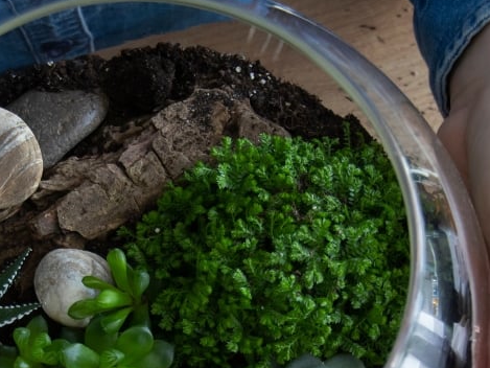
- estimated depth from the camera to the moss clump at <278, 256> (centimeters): 42
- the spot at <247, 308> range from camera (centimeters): 42
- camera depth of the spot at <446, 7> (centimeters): 48
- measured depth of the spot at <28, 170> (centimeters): 44
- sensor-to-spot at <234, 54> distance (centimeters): 46
